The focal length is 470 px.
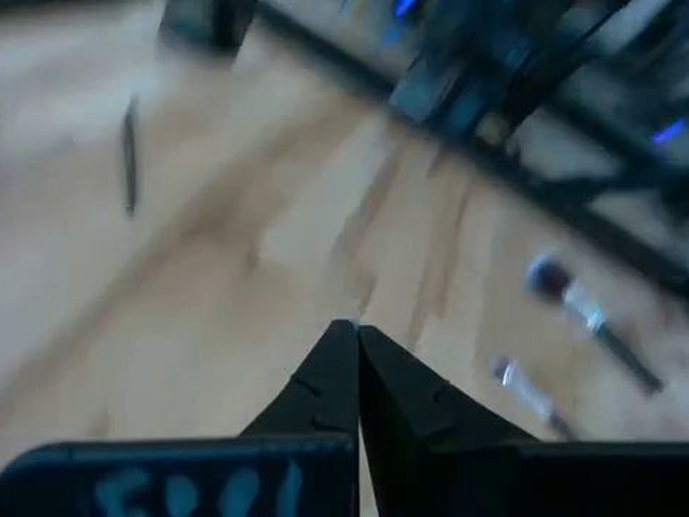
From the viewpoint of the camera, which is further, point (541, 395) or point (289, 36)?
point (289, 36)

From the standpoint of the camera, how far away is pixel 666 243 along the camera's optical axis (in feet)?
2.041

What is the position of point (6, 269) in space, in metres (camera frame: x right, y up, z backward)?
(-0.170, -0.005, -0.222)

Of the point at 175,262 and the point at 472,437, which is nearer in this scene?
the point at 472,437

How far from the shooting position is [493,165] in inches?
21.90

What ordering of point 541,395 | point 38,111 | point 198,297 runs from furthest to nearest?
point 541,395 → point 38,111 → point 198,297

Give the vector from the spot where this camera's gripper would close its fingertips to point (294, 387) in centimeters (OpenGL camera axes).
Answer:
(-1.2, 0.0, 3.7)

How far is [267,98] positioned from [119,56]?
0.135 metres

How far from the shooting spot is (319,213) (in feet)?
1.211

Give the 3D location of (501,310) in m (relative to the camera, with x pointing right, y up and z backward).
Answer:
(0.130, -0.044, -0.395)

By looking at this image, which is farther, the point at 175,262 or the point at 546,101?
the point at 546,101

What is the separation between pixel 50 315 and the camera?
0.218 m

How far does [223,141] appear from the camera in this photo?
1.227 ft

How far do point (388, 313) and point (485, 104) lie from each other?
0.329 m

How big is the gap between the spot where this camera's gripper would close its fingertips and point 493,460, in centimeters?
6.7

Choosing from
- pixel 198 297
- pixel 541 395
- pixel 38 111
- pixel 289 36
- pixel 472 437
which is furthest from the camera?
pixel 289 36

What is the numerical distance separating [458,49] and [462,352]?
0.354m

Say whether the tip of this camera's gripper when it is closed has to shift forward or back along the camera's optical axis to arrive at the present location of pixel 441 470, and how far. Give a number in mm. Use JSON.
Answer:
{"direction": "back", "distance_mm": 55}

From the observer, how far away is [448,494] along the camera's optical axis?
53mm

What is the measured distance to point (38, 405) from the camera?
0.624 feet

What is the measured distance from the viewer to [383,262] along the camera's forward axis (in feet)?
1.200

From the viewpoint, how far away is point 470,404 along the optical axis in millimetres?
69

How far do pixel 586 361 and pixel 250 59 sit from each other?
43.6cm

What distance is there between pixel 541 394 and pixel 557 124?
613 millimetres

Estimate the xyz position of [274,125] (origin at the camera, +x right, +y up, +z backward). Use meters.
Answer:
(-0.065, 0.122, -0.426)

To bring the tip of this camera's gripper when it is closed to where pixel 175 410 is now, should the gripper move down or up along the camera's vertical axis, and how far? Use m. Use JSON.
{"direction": "down", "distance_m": 0.052}

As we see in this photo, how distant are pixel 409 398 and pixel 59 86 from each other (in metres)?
0.369
